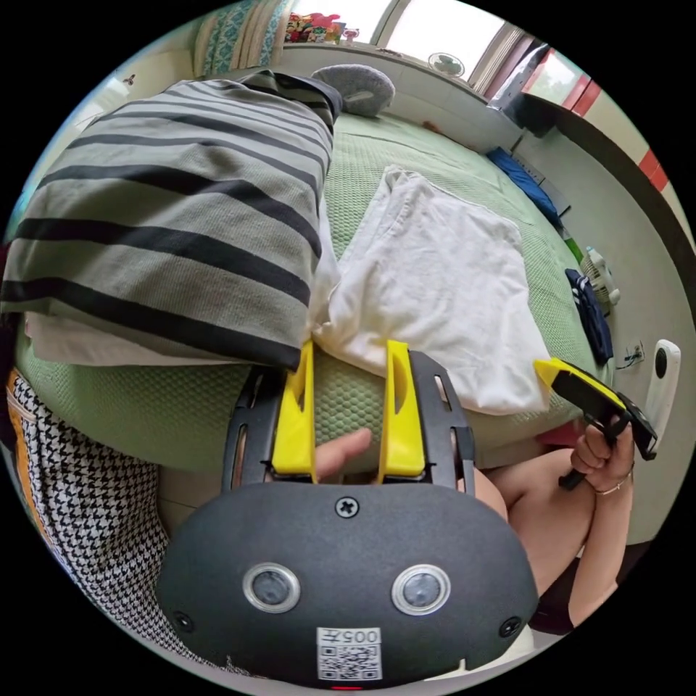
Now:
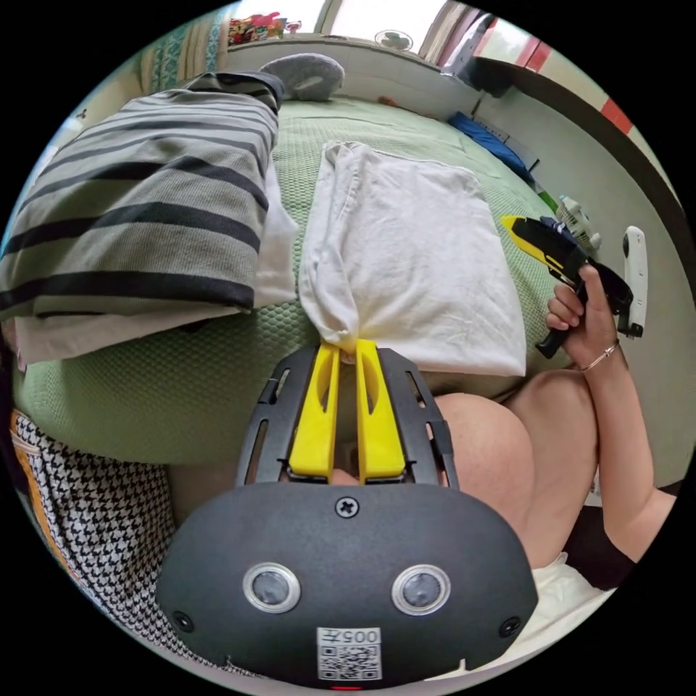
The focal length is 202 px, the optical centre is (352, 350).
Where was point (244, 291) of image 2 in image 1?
[295, 354]
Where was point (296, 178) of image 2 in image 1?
[342, 206]
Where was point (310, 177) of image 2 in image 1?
[356, 206]
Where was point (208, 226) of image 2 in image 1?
[263, 278]
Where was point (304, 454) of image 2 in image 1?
moved
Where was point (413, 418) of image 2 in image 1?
moved
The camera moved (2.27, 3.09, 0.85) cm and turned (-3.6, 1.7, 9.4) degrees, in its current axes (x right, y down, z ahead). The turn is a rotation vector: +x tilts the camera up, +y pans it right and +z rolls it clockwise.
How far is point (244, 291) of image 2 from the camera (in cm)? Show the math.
Same point in image 1: (295, 354)
Lens distortion: too large to triangulate
Depth ≈ 9.2 cm
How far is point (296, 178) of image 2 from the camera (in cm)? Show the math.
Same point in image 1: (342, 206)
Lens distortion: too large to triangulate
Depth ≈ 21.7 cm
